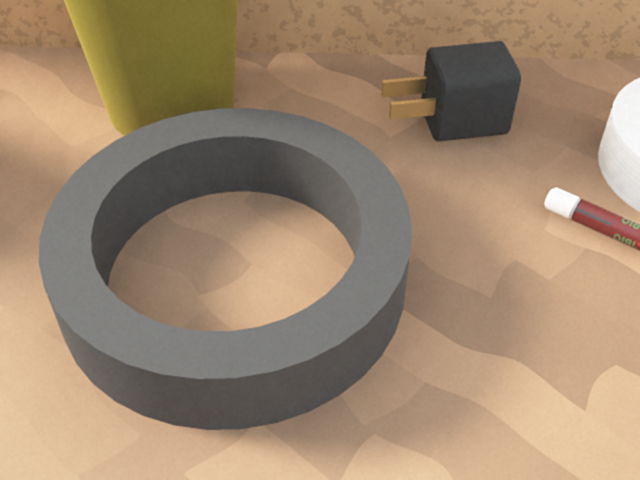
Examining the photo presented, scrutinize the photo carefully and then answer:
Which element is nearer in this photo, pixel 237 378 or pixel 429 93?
pixel 237 378

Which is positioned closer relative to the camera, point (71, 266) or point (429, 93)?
point (71, 266)

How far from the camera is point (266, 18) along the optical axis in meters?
0.320

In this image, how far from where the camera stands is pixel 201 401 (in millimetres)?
205

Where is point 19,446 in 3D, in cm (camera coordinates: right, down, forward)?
(-7.7, 5.3, 21.2)

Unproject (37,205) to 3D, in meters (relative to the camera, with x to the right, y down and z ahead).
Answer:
(-0.093, -0.011, 0.272)

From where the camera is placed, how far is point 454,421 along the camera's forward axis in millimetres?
217

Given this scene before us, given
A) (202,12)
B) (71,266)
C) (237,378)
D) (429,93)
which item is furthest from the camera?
(429,93)

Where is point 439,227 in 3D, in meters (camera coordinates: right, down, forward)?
(0.038, -0.004, 0.265)

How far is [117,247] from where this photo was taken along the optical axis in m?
0.255

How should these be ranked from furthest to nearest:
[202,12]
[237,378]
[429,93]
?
[429,93], [202,12], [237,378]

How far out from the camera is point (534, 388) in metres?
0.224

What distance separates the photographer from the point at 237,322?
0.239 metres

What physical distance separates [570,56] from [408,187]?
10.2cm

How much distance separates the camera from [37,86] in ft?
1.037

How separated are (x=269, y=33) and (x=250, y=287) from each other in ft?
0.404

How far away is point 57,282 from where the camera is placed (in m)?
0.218

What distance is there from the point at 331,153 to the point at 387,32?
0.092 meters

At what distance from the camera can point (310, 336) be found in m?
0.206

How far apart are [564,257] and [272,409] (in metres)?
0.106

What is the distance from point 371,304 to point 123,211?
0.287 feet

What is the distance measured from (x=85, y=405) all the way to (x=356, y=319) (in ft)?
0.251
